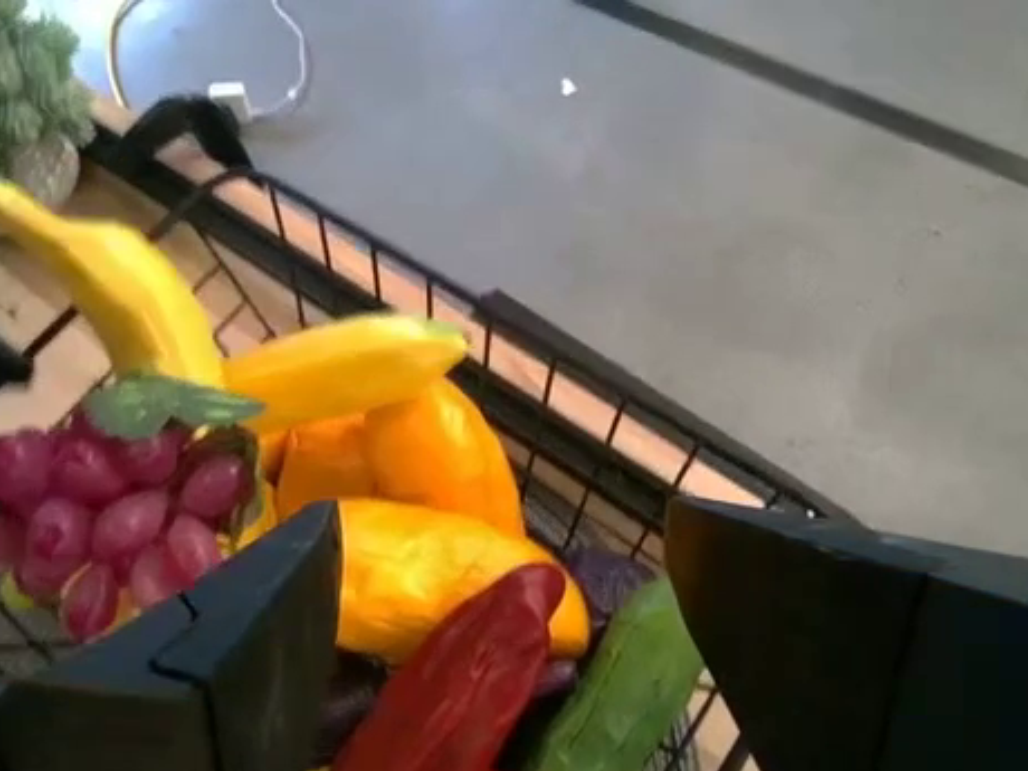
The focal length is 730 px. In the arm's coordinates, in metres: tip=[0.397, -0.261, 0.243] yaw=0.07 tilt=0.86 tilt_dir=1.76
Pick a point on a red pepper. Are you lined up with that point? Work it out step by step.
Red pepper: pixel (419, 752)
Spot straight below the gripper: (528, 660)
Gap right in the picture ≈ -0.035 m
Gap up in the picture ≈ -0.025 m
Picture right, in the arm's axes = (cos(yaw), sin(yaw)) = (cos(0.07), sin(0.07)) = (0.998, 0.070)
Picture up, in the arm's axes = (-sin(yaw), cos(yaw)) = (-0.070, 0.998)
Move = gap right * picture right + gap up * picture up = -0.035 * (0.998, 0.070) + (-0.025) * (-0.070, 0.998) = (-0.033, -0.027) m
New position = tip + move = (0.397, -0.261) + (-0.033, -0.027) = (0.364, -0.288) m
Length of the move = sqrt((-0.033)^2 + (-0.027)^2) = 0.043 m
Lined up (within 0.02 m)? 0.043 >= 0.02, so no
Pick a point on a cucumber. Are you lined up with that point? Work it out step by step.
Cucumber: pixel (629, 702)
Spot straight below the gripper: (528, 660)
Gap right in the picture ≈ 0.031 m
Gap up in the picture ≈ -0.009 m
Picture right, in the arm's axes = (cos(yaw), sin(yaw)) = (cos(0.07), sin(0.07)) = (0.998, 0.070)
Picture up, in the arm's axes = (-sin(yaw), cos(yaw)) = (-0.070, 0.998)
Move = gap right * picture right + gap up * picture up = 0.031 * (0.998, 0.070) + (-0.009) * (-0.070, 0.998) = (0.032, -0.007) m
New position = tip + move = (0.397, -0.261) + (0.032, -0.007) = (0.429, -0.268) m
Length of the move = sqrt(0.032^2 + (-0.007)^2) = 0.033 m
Lined up (within 0.02 m)? 0.033 >= 0.02, so no
